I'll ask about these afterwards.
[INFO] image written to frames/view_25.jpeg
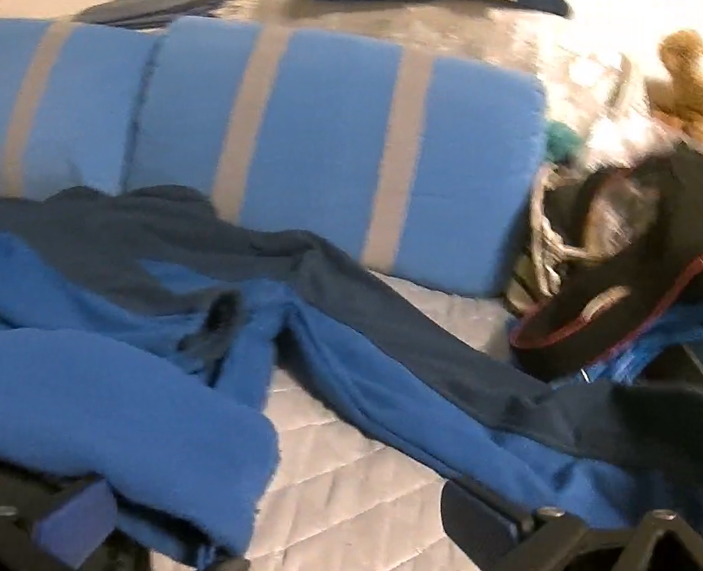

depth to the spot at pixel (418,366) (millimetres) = 477
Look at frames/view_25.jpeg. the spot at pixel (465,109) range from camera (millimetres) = 655
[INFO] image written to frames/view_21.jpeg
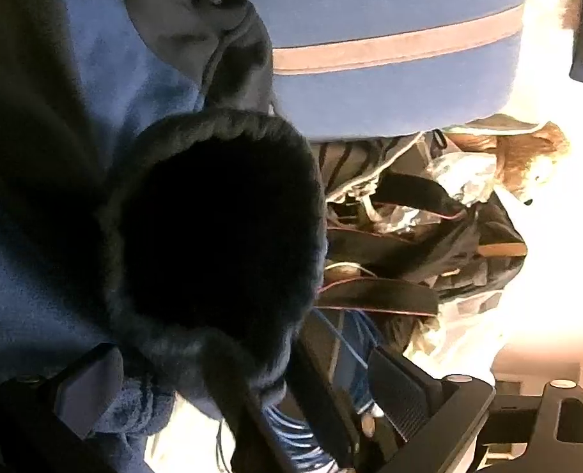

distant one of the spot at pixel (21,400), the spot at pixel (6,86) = spot at pixel (6,86)
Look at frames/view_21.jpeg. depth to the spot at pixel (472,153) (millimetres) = 671
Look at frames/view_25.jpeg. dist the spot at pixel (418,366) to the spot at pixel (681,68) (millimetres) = 759
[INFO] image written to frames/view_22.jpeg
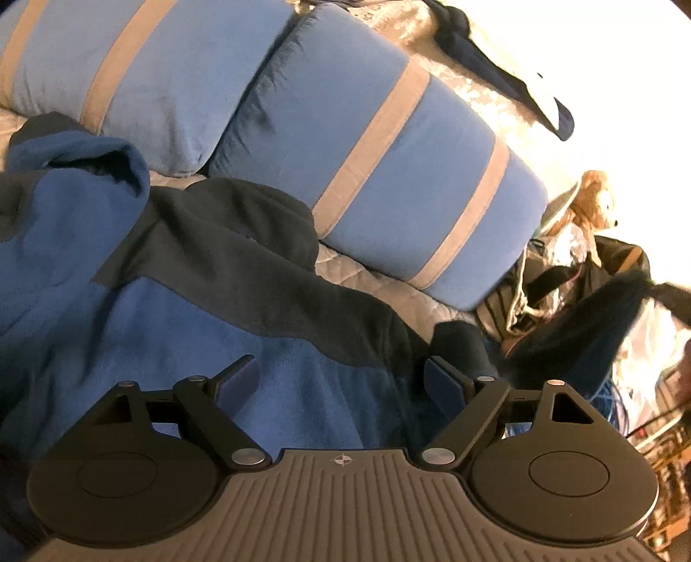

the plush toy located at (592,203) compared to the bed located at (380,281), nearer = bed
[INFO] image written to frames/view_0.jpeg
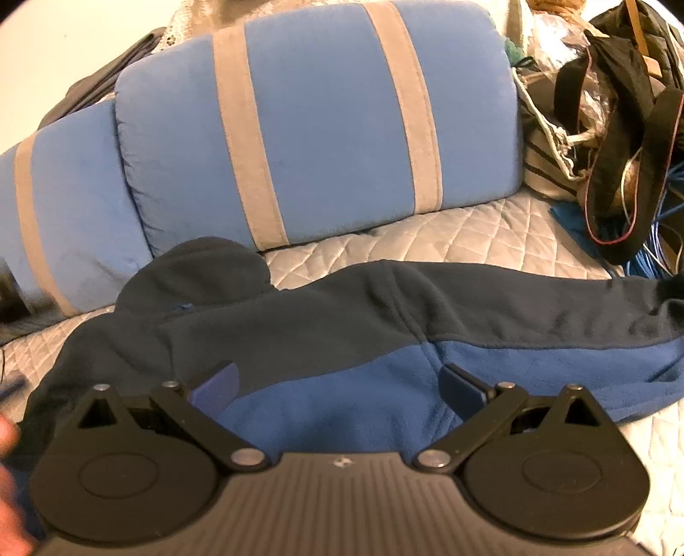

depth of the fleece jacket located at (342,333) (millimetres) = 282
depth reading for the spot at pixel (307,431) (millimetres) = 212
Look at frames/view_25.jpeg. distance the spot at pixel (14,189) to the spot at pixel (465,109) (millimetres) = 693
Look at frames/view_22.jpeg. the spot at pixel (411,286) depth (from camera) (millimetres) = 554
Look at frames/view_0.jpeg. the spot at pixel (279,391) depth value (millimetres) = 240
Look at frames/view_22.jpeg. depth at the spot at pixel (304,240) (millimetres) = 358
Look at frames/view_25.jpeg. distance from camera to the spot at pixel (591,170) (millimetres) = 618
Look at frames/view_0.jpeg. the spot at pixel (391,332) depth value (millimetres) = 275
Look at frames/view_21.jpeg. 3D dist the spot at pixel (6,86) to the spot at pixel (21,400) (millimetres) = 131
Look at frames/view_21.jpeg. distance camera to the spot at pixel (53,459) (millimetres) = 63
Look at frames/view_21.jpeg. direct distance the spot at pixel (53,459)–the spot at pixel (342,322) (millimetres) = 638
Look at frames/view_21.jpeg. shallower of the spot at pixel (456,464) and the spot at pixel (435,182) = spot at pixel (456,464)
